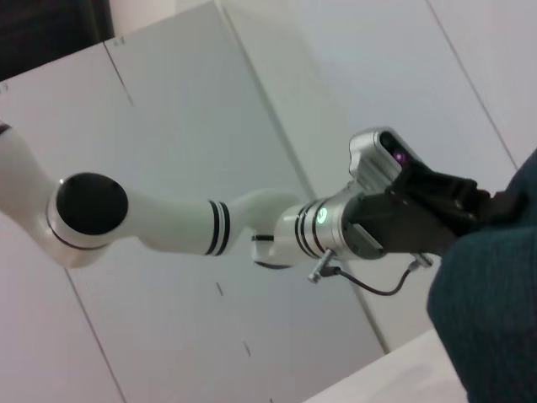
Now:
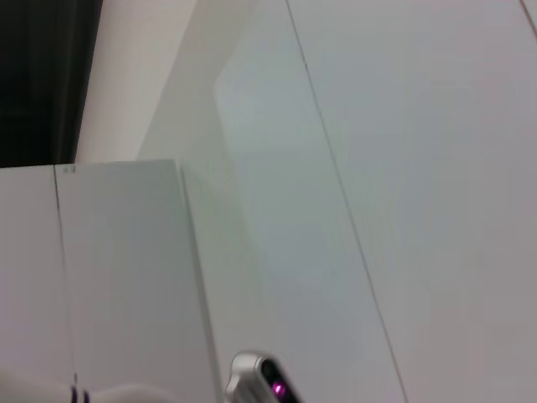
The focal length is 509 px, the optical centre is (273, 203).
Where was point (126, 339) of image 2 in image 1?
[224, 186]
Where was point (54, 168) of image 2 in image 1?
[104, 45]
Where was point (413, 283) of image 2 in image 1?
[501, 40]
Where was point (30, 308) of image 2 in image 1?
[133, 180]
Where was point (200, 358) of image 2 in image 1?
[294, 188]
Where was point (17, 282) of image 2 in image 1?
[112, 161]
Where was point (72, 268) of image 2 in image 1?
[155, 136]
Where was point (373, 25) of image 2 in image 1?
out of view
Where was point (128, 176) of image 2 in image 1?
[175, 34]
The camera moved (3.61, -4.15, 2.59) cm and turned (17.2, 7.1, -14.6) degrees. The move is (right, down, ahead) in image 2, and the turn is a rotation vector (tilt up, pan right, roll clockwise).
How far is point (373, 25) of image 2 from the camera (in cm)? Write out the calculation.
Match in image 1: out of view, so can't triangulate
Estimated depth ~ 74.3 cm
